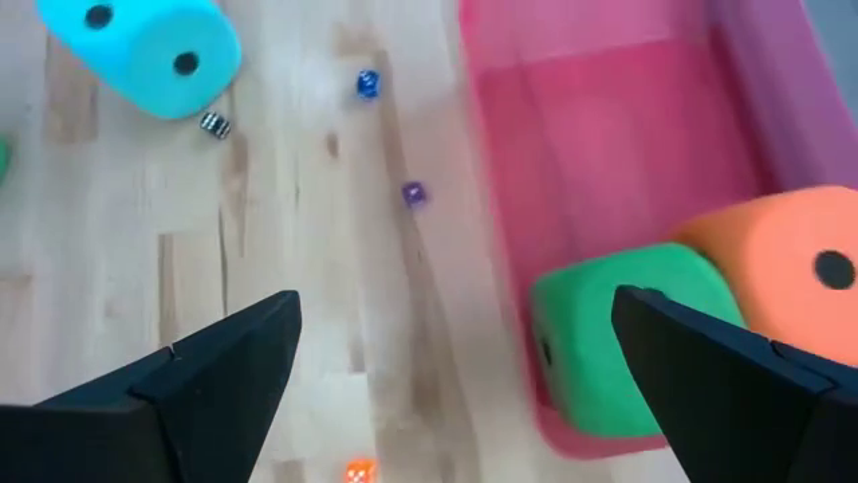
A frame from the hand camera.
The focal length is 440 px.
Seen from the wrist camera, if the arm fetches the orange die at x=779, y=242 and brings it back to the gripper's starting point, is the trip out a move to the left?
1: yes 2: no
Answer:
2
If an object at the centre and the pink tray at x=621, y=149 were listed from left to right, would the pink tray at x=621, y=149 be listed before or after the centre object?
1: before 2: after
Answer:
2
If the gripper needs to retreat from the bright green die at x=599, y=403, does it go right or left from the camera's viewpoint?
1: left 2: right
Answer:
1
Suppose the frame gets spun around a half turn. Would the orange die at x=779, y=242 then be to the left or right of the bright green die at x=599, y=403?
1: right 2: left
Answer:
2
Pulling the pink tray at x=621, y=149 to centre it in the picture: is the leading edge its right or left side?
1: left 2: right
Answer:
1
